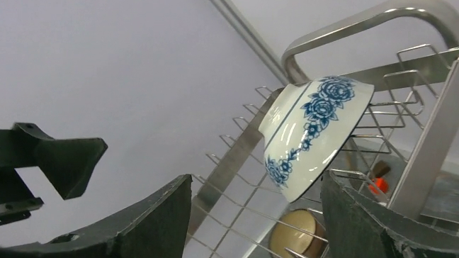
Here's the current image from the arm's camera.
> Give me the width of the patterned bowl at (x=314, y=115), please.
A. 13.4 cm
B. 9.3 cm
B. 9.3 cm
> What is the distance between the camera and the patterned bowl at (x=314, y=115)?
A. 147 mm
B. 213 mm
B. 213 mm
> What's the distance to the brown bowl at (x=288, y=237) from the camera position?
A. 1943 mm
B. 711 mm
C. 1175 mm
B. 711 mm
